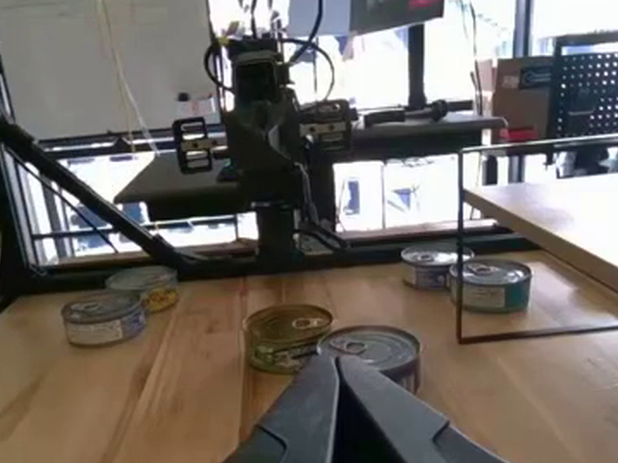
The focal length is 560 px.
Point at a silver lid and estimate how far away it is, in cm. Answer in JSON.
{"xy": [493, 272], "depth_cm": 60.6}
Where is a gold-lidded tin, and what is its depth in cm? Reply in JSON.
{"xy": [286, 327], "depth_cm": 51.8}
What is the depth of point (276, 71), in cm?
57.9
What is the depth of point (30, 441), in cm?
42.7
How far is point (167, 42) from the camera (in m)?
2.153
